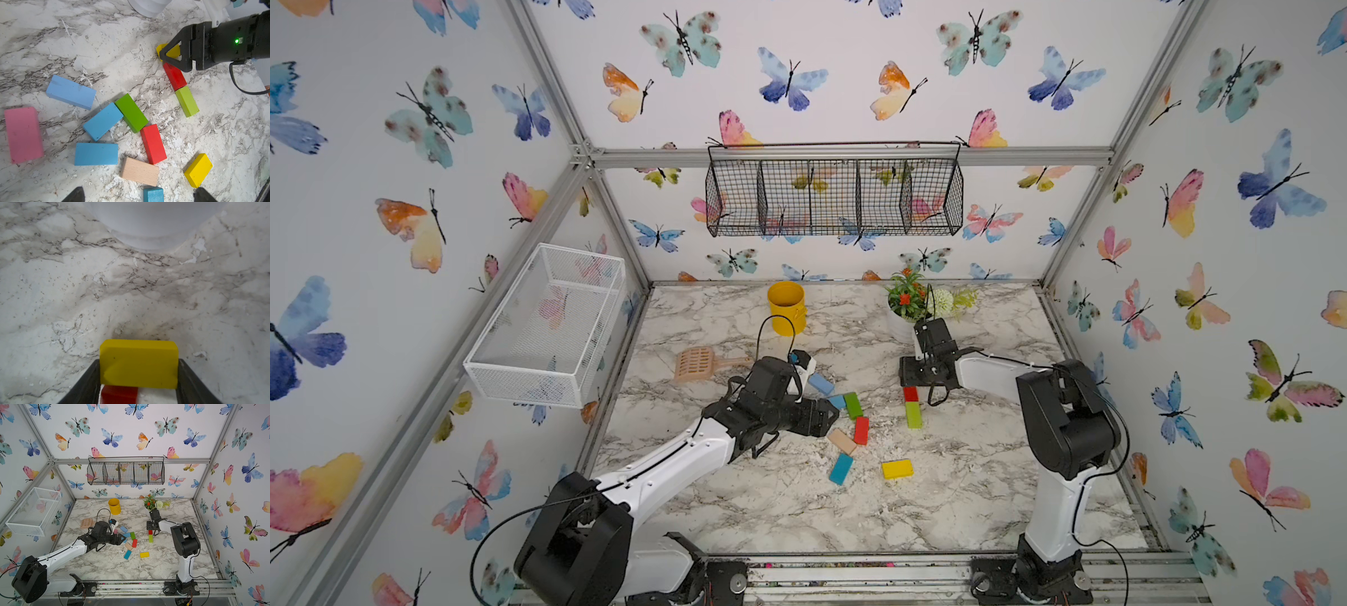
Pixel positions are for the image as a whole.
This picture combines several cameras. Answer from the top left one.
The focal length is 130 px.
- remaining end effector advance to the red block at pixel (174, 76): 22.6 cm.
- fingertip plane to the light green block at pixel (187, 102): 20.1 cm.
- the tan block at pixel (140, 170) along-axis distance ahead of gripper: 8.6 cm.
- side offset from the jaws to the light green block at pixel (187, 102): Right: 10.3 cm.
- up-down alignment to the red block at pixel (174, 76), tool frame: Up: 3.4 cm.
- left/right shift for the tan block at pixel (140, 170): Right: 0.3 cm.
